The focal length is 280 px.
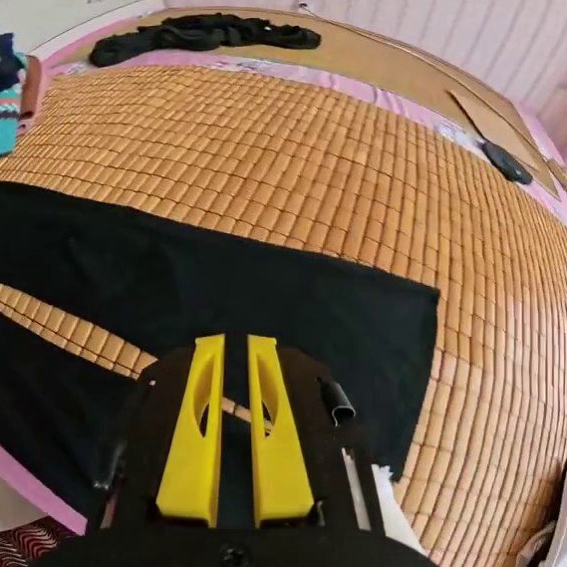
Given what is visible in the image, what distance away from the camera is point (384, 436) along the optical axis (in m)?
0.237

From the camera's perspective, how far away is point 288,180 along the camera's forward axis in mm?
380

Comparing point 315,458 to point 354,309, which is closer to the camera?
point 315,458

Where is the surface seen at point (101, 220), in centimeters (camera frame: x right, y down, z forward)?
(-23.1, -9.2, 31.2)

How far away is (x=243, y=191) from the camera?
36.3 centimetres

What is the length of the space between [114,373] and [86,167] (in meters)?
0.340

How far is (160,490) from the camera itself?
0.158 ft

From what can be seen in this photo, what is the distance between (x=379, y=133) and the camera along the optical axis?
18.84 inches

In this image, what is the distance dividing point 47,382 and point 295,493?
300mm

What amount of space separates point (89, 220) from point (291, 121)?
35.8 centimetres

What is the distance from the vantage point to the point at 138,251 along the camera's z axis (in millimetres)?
296

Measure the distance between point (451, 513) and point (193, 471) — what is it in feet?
1.061

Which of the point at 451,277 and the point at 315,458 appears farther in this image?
the point at 451,277

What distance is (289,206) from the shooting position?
35.9cm

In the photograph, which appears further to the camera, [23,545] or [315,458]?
[23,545]

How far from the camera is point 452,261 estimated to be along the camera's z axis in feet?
1.176

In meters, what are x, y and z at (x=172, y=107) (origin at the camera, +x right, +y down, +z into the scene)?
(-0.191, -0.345, 0.457)

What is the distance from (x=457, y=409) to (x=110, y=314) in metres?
0.396

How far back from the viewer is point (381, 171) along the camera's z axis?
0.417 m

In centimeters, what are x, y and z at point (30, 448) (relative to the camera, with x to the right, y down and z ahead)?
(-26.5, 16.4, 17.6)

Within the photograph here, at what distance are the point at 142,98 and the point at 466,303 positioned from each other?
664 mm
